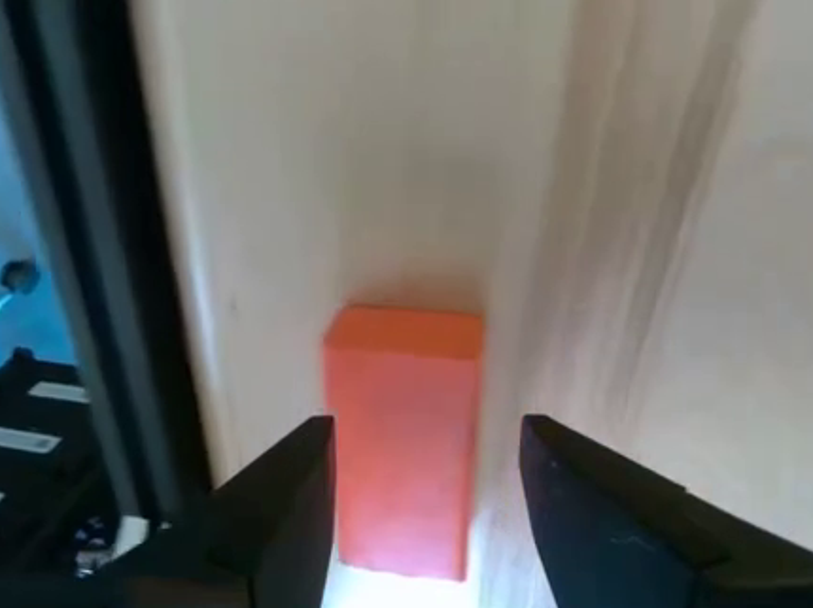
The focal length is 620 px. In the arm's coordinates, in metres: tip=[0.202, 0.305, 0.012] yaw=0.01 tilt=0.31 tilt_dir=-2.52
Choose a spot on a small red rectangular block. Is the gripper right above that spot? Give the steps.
Small red rectangular block: pixel (403, 355)
Where the gripper would land: (441, 441)
Offset right in the image ≈ -0.008 m
Offset up in the image ≈ 0.016 m
Image right, in the arm's axes = (cos(yaw), sin(yaw)) = (cos(0.01), sin(0.01)) = (1.000, 0.010)
Image up, in the arm's axes = (-sin(yaw), cos(yaw)) = (-0.010, 1.000)
Move = offset right · image right + offset up · image up = -0.008 · (1.000, 0.010) + 0.016 · (-0.010, 1.000) = (-0.008, 0.016) m
Target = tip + move = (0.202, 0.305) + (-0.008, 0.016) = (0.194, 0.321) m
Length of the move = √((-0.008)² + 0.016²) = 0.018 m
Lined up (within 0.02 m)? 0.018 < 0.02, so yes
